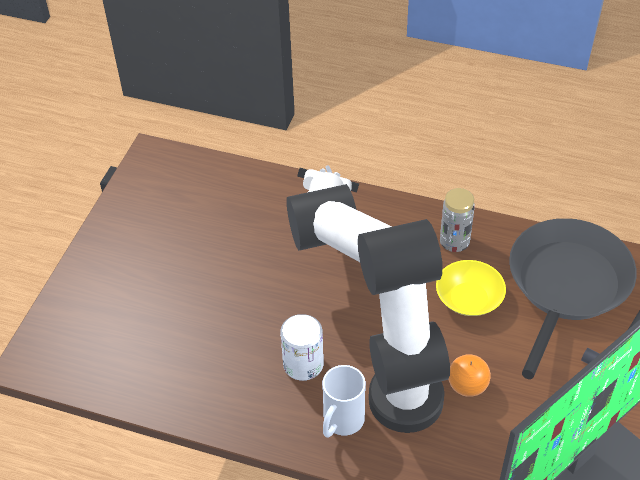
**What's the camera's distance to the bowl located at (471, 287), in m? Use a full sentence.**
The bowl located at (471, 287) has a depth from the camera of 2.05 meters.

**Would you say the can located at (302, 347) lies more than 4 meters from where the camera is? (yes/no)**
no

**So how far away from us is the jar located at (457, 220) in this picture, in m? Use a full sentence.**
The jar located at (457, 220) sits 2.03 meters from the camera.

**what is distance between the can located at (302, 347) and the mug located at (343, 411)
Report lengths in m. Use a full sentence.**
The real-world distance between the can located at (302, 347) and the mug located at (343, 411) is approximately 0.14 meters.

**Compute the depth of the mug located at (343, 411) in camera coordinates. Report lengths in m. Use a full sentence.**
Looking through the camera, the mug located at (343, 411) is about 1.79 meters away.

